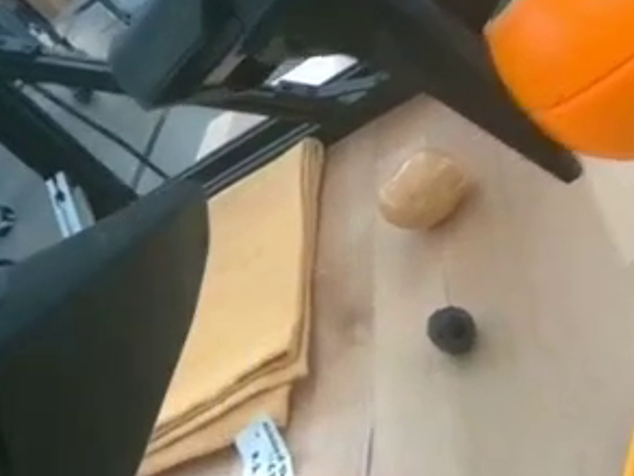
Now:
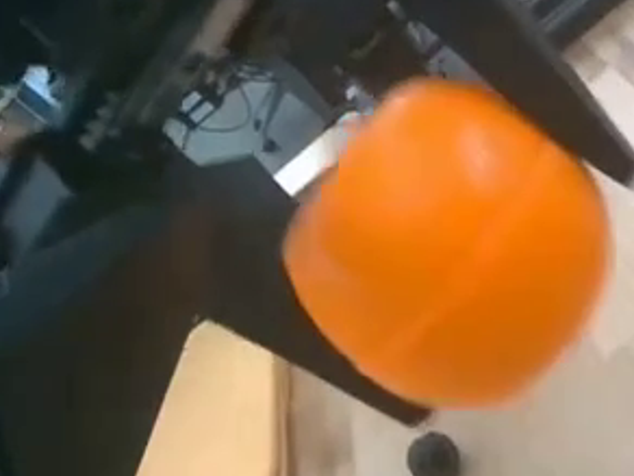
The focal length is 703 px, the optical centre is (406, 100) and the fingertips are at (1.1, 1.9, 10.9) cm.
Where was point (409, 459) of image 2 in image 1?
[428, 327]
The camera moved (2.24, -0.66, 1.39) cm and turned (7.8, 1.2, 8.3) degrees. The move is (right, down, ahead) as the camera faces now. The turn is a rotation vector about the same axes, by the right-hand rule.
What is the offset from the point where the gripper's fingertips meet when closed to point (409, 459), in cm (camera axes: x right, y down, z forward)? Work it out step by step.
In image 1: (428, 327)
Lens distortion: small
Without the rotation = (428, 327) rotated by (-7.8, -1.2, -8.3) degrees = (456, 433)
Disparity in x = 456 - 409 = 47 px
Pixels from centre = 456 - 406 = 50 px
Depth = (focal length · move right - pixels from centre · move ahead) / disparity = (703 · 2.24 - 50 · 1.39) / 47 = (1574.72 - 69.5) / 47 = 1505.22 / 47 = 32.0 cm
Right of the camera ≈ 0.1 cm
Down from the camera ≈ 16.6 cm
Offset = (right, down, depth) - fingertips = (0.1, 16.6, 32.0) - (1.1, 1.9, 10.9) = (-1.0, 14.7, 21.1) cm
Between the fingers? no
